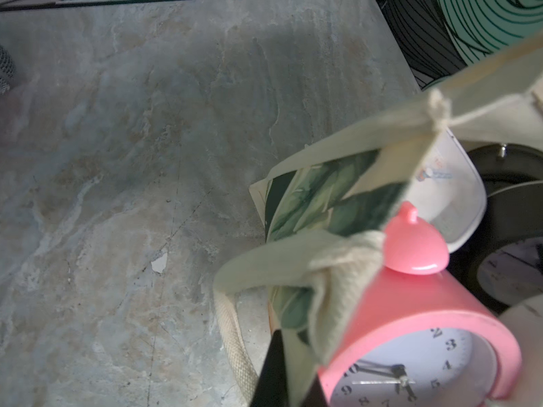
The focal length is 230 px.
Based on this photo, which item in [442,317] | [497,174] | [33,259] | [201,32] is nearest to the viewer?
[442,317]

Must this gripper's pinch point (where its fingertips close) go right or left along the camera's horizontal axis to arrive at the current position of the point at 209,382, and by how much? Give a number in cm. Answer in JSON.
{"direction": "left", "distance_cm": 7.3}

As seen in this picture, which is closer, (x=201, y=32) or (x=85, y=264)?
(x=85, y=264)

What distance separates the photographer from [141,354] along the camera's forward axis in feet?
0.787

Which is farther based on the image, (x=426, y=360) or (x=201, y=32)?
(x=201, y=32)

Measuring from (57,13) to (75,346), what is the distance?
1.176ft

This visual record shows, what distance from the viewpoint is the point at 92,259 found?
24.8 centimetres

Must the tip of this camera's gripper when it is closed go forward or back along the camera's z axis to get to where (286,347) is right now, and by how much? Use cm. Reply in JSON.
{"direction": "back", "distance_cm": 1.7}

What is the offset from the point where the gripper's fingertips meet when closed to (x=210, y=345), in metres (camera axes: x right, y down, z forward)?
(-0.073, 0.097, 0.163)

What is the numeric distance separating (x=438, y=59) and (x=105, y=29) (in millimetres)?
597

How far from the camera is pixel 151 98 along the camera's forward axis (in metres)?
0.302

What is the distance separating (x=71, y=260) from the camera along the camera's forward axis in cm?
24.3

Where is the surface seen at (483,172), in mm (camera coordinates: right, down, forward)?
(165, -23, 167)

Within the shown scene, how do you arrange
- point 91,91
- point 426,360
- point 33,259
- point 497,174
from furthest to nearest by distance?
point 91,91, point 33,259, point 497,174, point 426,360

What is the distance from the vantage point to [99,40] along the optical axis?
11.88 inches

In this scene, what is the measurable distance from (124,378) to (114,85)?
30.6cm

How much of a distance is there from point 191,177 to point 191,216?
0.047 metres

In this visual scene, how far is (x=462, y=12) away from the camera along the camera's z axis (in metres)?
0.413

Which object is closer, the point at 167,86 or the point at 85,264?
the point at 85,264

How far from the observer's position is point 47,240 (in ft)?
0.793

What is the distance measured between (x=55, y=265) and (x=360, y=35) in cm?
57.5

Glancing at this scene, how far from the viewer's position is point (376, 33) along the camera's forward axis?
462 millimetres

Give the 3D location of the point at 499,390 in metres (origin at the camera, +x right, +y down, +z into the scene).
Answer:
(0.123, 0.094, 0.113)

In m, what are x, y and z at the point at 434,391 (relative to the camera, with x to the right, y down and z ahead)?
(0.094, 0.102, 0.123)

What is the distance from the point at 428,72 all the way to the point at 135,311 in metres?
0.671

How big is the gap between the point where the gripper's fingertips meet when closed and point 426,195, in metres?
0.122

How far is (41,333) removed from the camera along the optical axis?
22.6 centimetres
